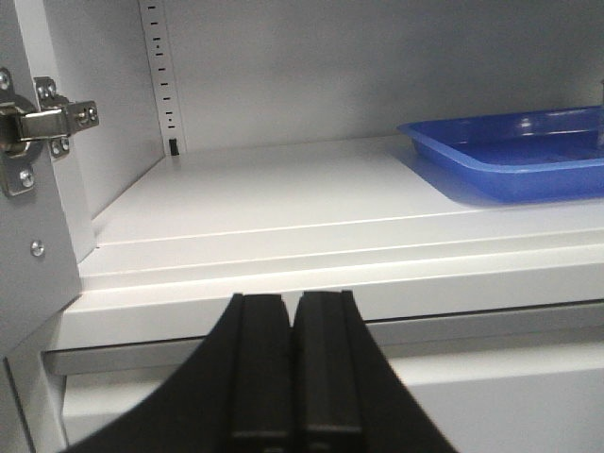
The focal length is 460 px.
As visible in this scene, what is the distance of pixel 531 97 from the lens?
27.16 inches

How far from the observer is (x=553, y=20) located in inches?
25.99

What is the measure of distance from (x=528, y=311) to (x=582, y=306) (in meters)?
0.033

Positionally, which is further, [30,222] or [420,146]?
[420,146]

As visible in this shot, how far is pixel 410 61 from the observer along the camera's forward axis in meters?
0.666

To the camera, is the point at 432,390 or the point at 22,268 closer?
the point at 22,268

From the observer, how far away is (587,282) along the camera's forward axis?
0.272m

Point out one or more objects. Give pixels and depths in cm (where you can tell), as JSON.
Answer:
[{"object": "door hinge", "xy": [37, 123], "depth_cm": 24.3}, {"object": "tray", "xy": [490, 161]}]

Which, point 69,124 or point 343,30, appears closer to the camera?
point 69,124

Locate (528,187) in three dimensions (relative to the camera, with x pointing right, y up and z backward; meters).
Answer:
(0.173, 0.013, -0.339)

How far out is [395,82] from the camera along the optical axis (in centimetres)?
67.4

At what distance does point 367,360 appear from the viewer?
8.8cm

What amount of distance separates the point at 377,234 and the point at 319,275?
6.0 centimetres

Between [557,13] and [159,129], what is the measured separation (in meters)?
0.587

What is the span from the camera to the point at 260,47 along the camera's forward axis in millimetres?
650

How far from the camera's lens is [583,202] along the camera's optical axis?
344mm

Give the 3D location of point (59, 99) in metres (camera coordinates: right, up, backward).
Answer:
(-0.147, 0.067, -0.296)

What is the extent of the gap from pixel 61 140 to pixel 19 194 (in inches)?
2.64
